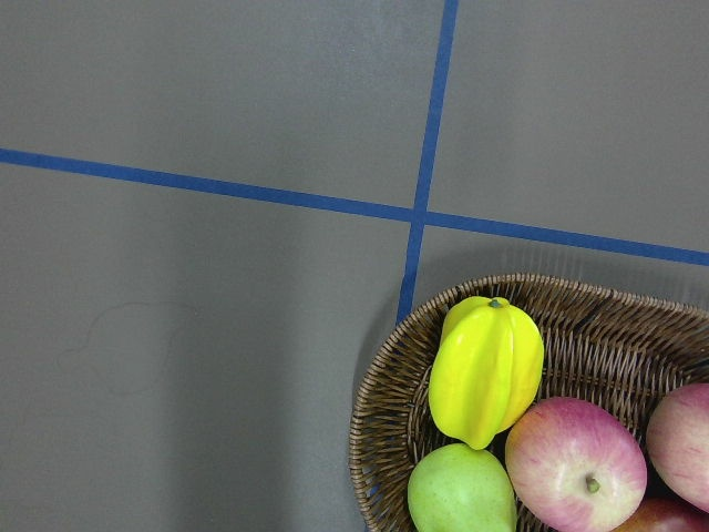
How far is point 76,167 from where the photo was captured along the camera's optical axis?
1.241 feet

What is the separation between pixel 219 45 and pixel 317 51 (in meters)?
0.072

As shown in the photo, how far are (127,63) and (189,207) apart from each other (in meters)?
0.116

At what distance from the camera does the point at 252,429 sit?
38.3cm

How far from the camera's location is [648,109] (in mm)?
384

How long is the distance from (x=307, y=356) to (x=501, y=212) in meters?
0.181

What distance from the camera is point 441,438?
1.232 feet

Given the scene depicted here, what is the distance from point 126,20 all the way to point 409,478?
396 mm

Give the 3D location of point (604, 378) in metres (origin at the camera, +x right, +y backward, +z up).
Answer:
(0.184, -0.377, -0.084)

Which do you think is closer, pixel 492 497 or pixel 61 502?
pixel 492 497

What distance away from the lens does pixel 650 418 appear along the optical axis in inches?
14.03

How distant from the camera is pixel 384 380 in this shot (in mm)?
353

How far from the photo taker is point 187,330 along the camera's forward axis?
1.250ft

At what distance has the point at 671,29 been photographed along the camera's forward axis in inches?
15.08

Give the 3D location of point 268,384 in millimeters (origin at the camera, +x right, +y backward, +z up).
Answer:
(-65, -383, -90)

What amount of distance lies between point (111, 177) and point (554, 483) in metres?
0.368

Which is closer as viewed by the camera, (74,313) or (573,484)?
(573,484)

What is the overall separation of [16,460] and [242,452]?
16.9cm

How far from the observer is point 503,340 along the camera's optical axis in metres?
0.307

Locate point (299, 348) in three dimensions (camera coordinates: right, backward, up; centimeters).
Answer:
(-4.1, -38.3, -6.3)

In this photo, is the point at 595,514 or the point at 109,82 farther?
the point at 109,82
